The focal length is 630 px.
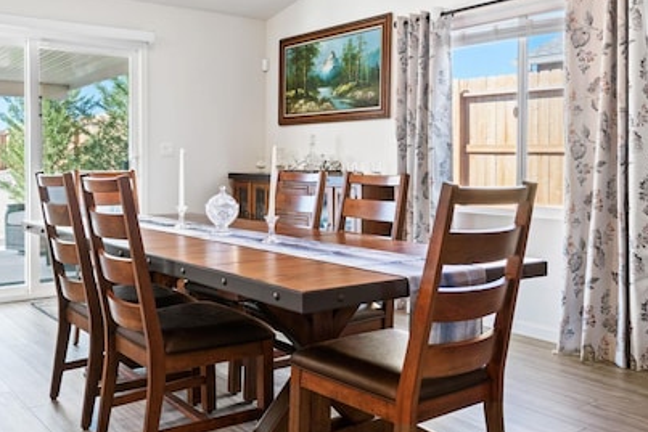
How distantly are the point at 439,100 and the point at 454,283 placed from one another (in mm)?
2778

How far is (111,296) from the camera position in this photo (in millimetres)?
2233

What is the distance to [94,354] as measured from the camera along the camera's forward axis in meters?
2.47

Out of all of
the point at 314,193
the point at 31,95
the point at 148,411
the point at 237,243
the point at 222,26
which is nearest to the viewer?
the point at 148,411

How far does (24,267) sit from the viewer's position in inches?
186

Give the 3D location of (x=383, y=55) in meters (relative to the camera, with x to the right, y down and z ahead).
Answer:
(0.45, -1.22, 4.81)

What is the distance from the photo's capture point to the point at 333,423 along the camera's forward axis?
2.43m

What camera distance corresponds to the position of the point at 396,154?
471 cm

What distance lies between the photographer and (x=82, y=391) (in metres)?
2.91

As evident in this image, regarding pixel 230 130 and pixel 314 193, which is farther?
pixel 230 130

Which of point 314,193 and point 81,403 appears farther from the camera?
point 314,193

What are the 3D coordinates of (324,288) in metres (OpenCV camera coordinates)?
(0.00, 0.19, 1.70)

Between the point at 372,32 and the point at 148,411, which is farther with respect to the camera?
the point at 372,32

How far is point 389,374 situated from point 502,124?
2893 mm

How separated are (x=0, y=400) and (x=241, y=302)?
3.76 ft

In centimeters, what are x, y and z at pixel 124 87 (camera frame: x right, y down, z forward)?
(-167, -108, 515)

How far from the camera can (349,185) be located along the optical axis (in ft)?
10.6

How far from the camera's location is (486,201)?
167 cm

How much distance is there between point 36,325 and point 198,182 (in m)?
2.06

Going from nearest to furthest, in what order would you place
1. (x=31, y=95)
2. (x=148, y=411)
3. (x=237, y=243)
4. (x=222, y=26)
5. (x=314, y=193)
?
(x=148, y=411)
(x=237, y=243)
(x=314, y=193)
(x=31, y=95)
(x=222, y=26)

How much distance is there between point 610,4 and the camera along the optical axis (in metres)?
3.42

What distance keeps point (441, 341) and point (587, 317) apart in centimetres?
212

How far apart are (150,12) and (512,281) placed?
4.33m
